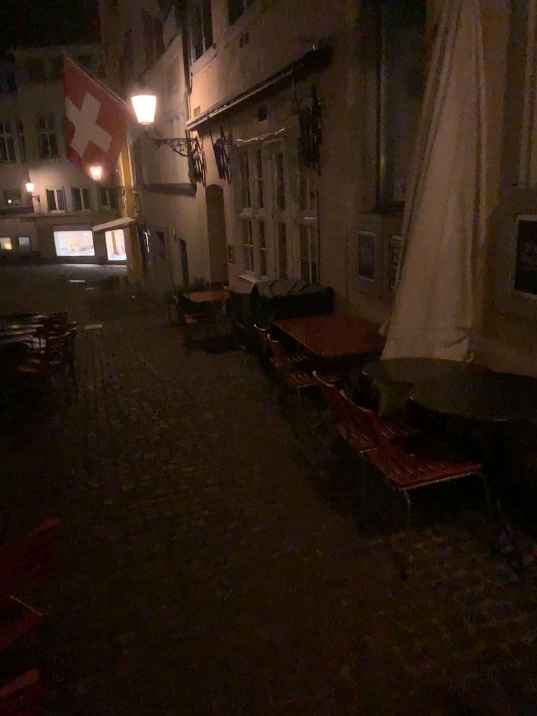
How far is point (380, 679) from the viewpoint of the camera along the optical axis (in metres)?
2.04

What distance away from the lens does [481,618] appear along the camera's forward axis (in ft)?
7.55

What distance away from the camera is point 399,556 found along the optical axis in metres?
2.76

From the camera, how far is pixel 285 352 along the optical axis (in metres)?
4.62

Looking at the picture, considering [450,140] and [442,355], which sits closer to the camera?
[450,140]

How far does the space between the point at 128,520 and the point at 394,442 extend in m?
1.58

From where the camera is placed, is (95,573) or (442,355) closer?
(95,573)

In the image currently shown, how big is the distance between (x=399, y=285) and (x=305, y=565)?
1.77 m

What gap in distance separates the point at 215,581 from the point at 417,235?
233cm

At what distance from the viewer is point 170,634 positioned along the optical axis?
2373 mm

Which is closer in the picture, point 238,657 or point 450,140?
point 238,657

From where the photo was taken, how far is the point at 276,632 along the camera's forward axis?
7.60ft

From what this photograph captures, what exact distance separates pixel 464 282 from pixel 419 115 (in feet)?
3.50

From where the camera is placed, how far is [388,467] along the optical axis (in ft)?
9.04

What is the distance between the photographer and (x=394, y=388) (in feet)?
10.8

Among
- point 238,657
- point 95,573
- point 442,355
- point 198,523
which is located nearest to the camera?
point 238,657

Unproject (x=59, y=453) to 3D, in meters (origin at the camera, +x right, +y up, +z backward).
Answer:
(-1.60, -0.79, -4.57)

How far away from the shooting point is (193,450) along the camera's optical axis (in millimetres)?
4484

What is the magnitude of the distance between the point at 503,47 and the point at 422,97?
1.80ft

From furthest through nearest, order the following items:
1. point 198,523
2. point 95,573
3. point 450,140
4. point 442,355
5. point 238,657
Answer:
point 442,355
point 450,140
point 198,523
point 95,573
point 238,657

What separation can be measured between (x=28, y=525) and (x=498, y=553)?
2559mm

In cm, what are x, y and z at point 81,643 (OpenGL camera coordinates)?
(-74, -116, -236)

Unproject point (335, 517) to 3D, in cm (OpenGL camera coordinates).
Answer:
(37, -91, -324)
